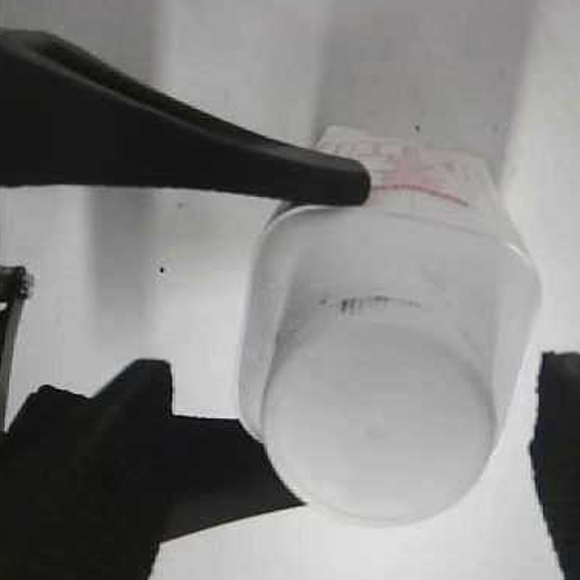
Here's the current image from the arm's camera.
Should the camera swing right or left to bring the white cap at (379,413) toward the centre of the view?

Right.

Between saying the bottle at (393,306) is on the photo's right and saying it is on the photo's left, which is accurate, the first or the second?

The first.

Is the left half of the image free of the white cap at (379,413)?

Yes.

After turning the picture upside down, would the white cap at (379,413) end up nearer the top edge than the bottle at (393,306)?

Yes.

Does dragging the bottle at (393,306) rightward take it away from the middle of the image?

Yes.

